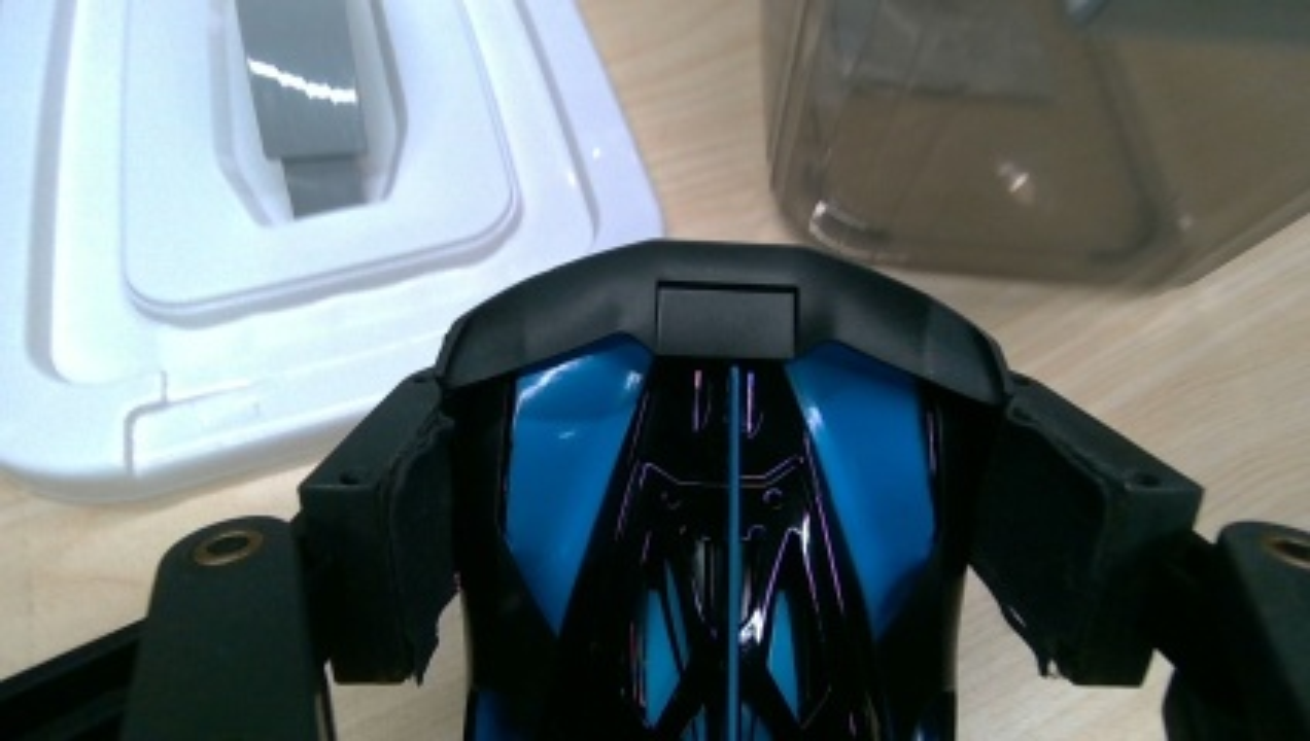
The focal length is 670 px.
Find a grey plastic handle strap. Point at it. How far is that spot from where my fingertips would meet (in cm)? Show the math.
Where the fingertips would meet: at (712, 415), depth ≈ 11.4 cm
Grey plastic handle strap: at (301, 75), depth ≈ 16.3 cm
Forward = object depth − fingertip depth = 16.3 − 11.4 = 4.9 cm
Right of the fingertips ≈ -9.6 cm
Down from the fingertips ≈ -8.0 cm
Total distance = √(forward² + right² + down²) = √(4.9² + (-9.6)² + (-8.0)²) = 13.4 cm
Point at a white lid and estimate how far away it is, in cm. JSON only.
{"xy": [214, 325], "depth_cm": 16.0}
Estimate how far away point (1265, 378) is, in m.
0.180
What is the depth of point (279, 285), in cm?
16.2
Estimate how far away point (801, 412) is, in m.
0.078
